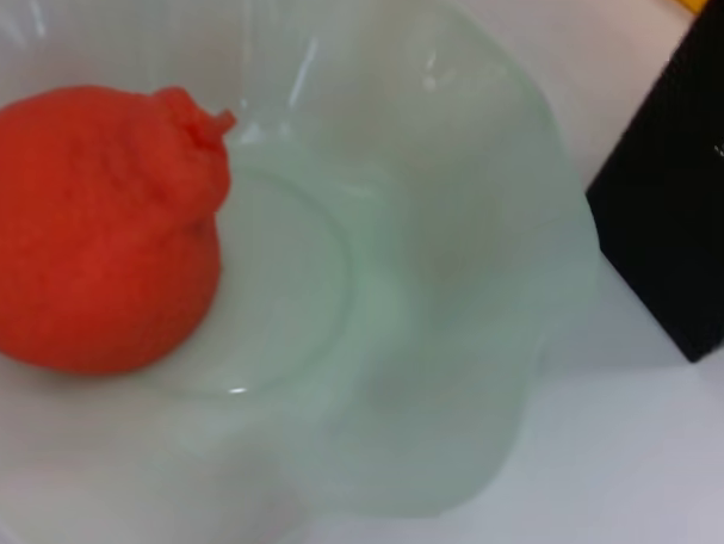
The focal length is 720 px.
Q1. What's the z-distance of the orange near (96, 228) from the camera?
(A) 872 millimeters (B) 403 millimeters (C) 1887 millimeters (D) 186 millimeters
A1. D

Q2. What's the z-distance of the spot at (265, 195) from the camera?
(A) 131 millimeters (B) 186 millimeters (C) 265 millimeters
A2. C

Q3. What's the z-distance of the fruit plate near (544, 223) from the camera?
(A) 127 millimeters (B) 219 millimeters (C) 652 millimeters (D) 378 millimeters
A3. B

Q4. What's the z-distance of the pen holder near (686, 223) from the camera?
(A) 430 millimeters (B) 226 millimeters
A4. B

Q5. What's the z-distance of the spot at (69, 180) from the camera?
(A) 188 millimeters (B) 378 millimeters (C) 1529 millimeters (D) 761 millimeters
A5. A

